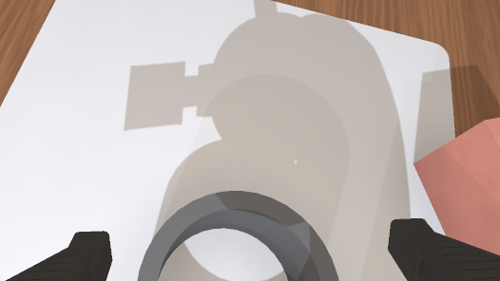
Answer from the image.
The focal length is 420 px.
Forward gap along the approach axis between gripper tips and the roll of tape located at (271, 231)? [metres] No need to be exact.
0.08
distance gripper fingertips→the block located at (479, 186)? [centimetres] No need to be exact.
17
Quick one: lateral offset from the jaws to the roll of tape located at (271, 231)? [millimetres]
20 right
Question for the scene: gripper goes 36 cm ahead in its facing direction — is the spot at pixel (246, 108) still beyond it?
no
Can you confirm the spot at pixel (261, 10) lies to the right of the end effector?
yes
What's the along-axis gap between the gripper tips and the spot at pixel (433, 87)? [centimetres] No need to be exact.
19
